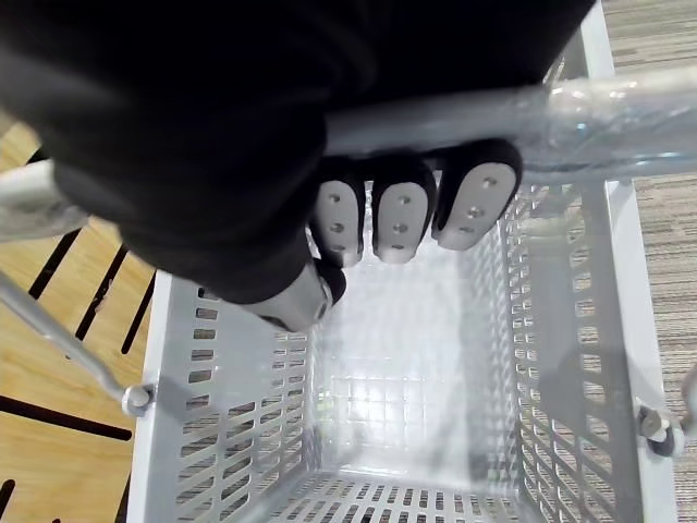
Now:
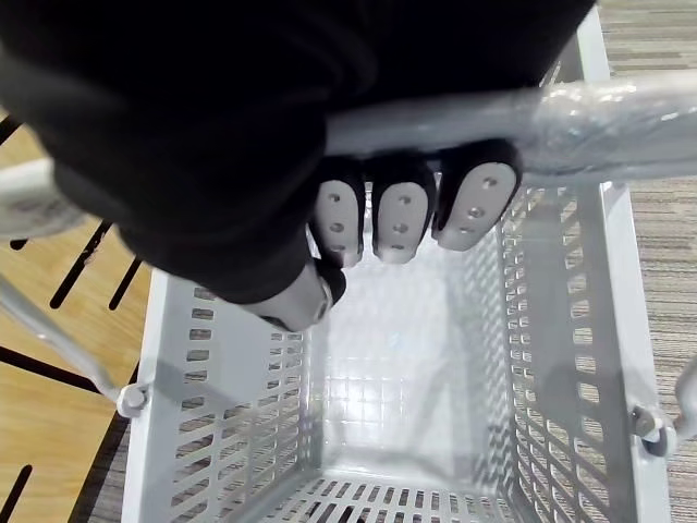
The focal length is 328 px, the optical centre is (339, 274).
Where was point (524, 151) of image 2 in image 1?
on the gripper
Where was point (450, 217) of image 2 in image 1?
on the gripper
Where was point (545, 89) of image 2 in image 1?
on the gripper
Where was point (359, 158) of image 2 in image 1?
on the gripper
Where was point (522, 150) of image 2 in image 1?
on the gripper
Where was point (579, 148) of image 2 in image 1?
on the gripper
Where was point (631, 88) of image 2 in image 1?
on the gripper
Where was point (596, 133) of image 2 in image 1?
on the gripper
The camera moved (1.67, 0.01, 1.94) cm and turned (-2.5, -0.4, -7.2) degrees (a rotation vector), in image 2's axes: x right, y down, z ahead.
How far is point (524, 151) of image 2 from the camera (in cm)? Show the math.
Same point in image 1: it moves with the camera, so can't triangulate
Depth by eye ≈ 7.2 cm
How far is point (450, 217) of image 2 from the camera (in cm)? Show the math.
Same point in image 1: it moves with the camera, so can't triangulate
Depth by eye ≈ 8.8 cm
